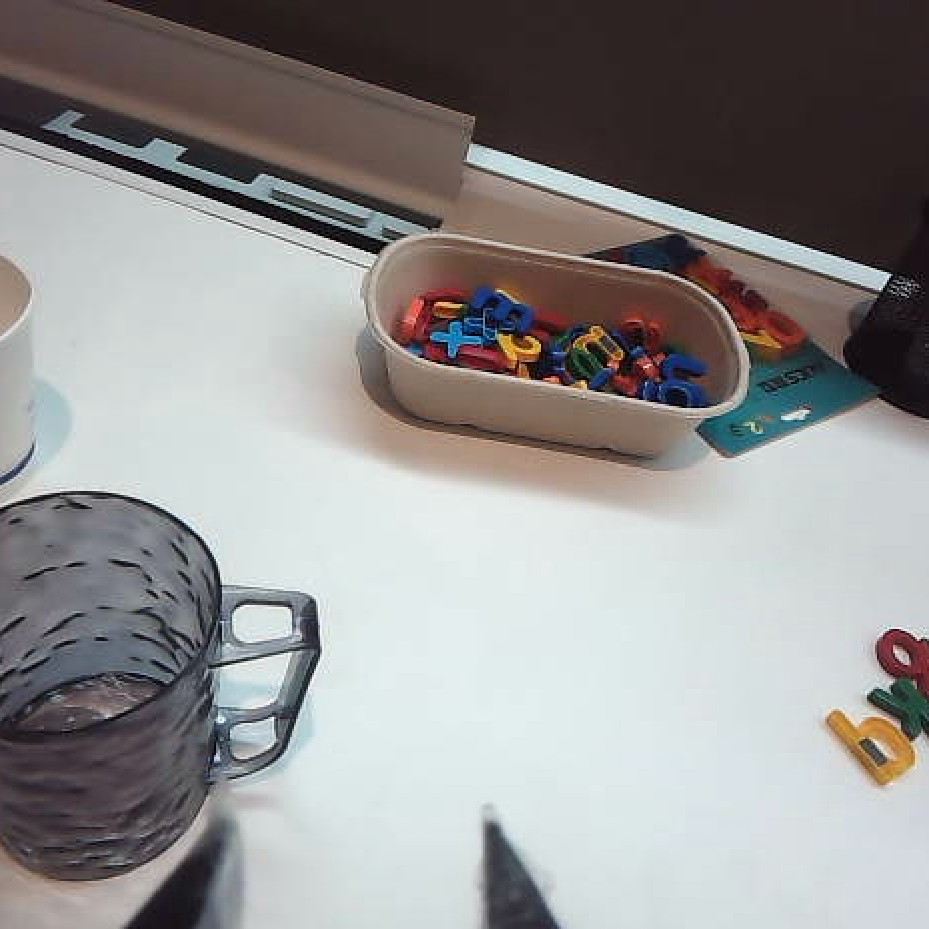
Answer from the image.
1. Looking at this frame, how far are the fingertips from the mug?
246mm
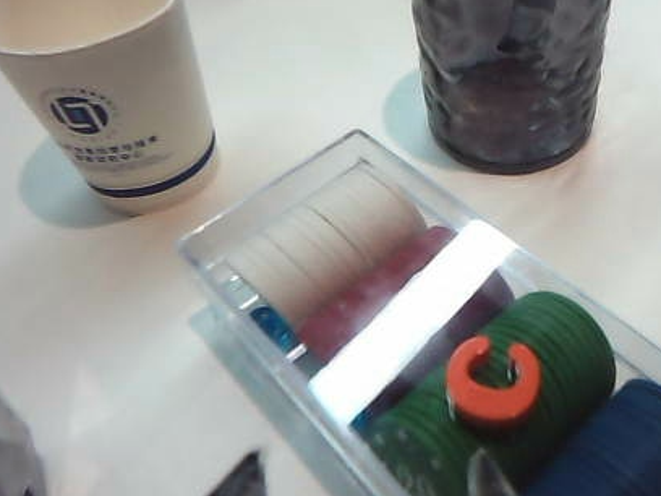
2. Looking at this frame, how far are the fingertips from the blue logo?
204mm
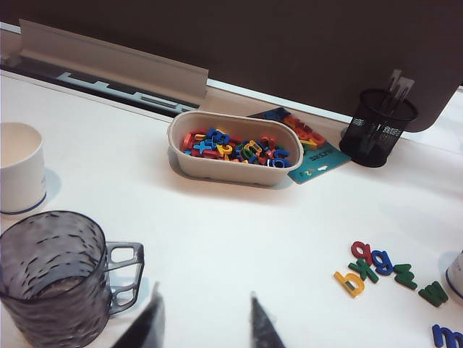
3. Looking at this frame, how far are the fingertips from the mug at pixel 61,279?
272mm
